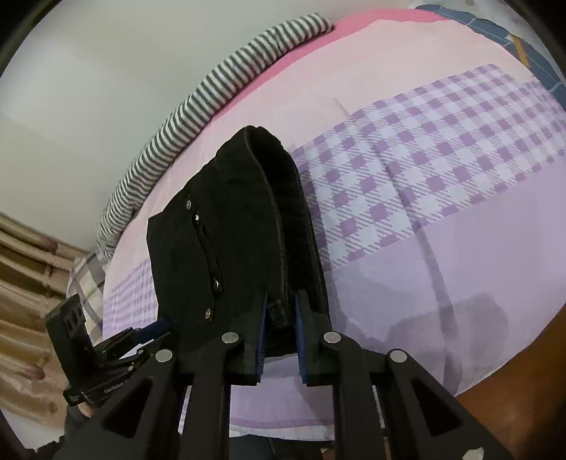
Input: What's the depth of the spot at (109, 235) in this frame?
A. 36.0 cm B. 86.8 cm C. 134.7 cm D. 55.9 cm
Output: D.
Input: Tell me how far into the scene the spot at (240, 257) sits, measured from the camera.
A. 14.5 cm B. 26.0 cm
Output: A.
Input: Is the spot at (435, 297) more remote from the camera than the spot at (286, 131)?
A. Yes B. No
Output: B.
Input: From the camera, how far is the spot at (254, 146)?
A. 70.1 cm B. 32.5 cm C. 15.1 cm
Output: C.
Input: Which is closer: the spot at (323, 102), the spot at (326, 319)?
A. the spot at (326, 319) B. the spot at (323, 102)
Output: A.
